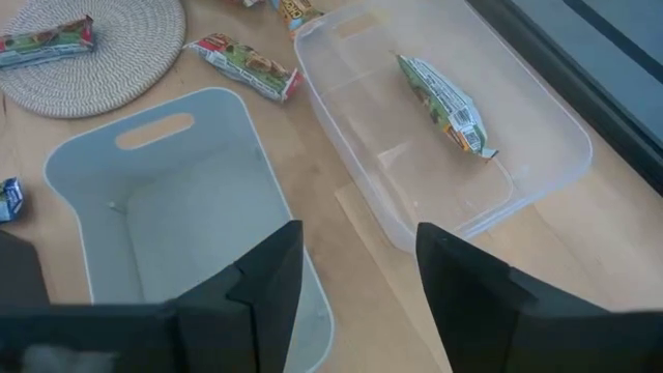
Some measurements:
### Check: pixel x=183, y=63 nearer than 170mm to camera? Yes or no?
no

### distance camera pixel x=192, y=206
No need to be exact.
287mm

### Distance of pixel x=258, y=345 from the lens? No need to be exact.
61mm

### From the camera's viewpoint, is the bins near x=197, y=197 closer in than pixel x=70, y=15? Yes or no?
yes

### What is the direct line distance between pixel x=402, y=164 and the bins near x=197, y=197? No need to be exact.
181mm

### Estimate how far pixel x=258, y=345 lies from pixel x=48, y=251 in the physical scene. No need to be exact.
312mm

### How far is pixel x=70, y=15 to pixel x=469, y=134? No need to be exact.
436mm

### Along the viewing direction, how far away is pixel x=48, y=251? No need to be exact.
278mm

